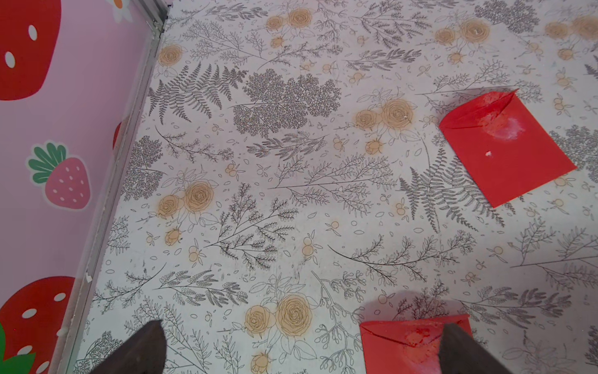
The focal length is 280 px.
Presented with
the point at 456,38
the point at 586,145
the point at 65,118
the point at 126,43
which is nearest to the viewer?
the point at 586,145

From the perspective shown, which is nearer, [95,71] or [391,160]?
[391,160]

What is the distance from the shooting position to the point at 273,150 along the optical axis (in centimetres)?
35.8

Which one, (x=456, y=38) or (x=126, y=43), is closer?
(x=456, y=38)

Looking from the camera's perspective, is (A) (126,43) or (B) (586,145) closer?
(B) (586,145)

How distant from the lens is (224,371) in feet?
0.933

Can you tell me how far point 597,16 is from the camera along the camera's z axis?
347 millimetres

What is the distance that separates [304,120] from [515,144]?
0.821ft

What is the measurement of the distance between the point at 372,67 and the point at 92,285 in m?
0.433

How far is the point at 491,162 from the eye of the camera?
30.9 centimetres

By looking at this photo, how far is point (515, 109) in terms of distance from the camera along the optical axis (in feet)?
1.057

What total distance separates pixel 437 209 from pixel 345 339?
161 mm

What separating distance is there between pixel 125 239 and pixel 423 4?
0.506 metres

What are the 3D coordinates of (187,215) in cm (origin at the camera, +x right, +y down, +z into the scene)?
(-13.6, 3.2, 34.8)

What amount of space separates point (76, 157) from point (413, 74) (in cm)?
44.6

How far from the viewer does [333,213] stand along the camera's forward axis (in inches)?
12.66

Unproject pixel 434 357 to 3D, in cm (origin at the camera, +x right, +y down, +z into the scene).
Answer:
(12.0, 14.0, 24.7)

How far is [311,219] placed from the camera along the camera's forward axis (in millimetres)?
323

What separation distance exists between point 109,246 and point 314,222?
252mm

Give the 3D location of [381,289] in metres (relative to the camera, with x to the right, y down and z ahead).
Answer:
(0.085, 0.099, 0.290)

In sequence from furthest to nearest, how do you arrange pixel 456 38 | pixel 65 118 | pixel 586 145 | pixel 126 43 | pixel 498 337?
pixel 126 43, pixel 456 38, pixel 65 118, pixel 586 145, pixel 498 337

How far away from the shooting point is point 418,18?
1.279 feet

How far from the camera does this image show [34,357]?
32.2cm
